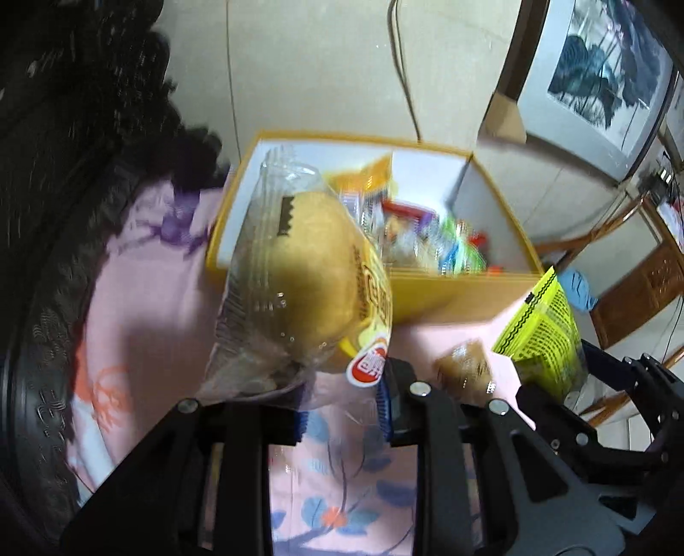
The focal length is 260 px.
**Distance of point [403, 302] from the lens?
A: 850 mm
B: 239 mm
C: 451 mm
D: 127 mm**
B

**From where this photo was taken, how far away is point [237, 378]?
A: 98 mm
B: 48 mm
C: 69 mm
D: 141 mm**
C

**Is it point [515, 254] or point [446, 74] that's farther from the camera?
A: point [515, 254]
B: point [446, 74]**
B

**Nearer to camera: point [381, 161], or point [260, 425]?
A: point [381, 161]
B: point [260, 425]**
B

